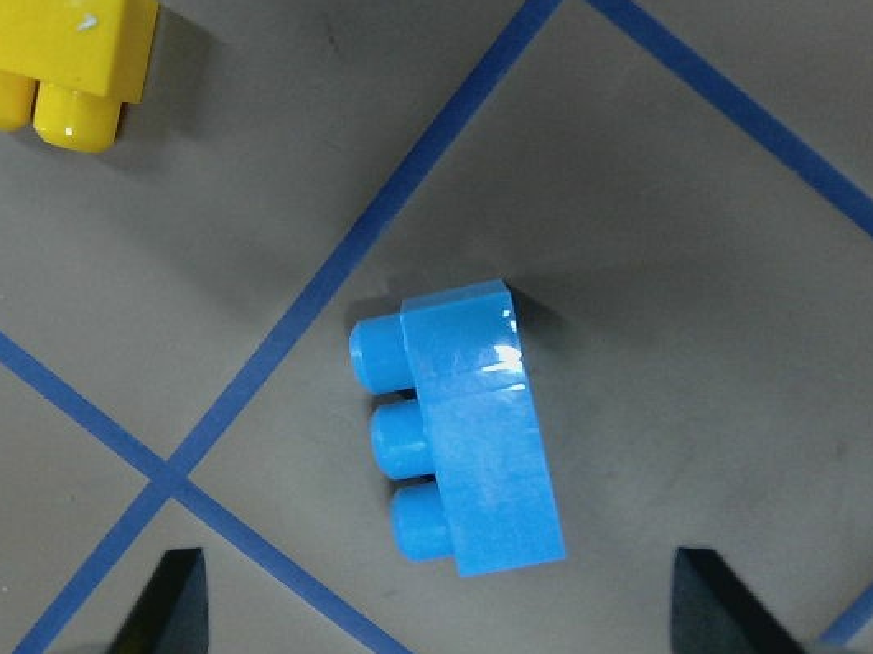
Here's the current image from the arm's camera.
Your fingertips get to the yellow block located at (20, 22) if you move the hand 13.0 centimetres left, 13.3 centimetres up and 9.8 centimetres forward.
